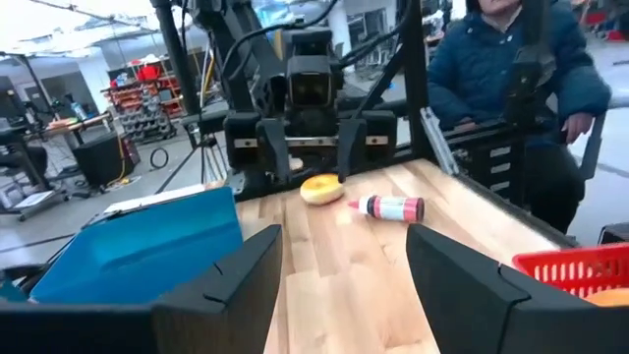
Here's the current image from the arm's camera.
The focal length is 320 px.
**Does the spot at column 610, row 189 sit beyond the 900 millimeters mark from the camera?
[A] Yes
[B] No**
[A] Yes

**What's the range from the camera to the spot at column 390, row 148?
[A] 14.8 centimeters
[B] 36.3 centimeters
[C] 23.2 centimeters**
[B] 36.3 centimeters

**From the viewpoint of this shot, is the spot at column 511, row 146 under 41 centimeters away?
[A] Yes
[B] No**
[B] No

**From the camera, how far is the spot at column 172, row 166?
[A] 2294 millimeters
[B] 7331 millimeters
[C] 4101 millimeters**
[C] 4101 millimeters

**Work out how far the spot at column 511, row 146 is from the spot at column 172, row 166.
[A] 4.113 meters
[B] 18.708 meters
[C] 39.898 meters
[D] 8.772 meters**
[A] 4.113 meters

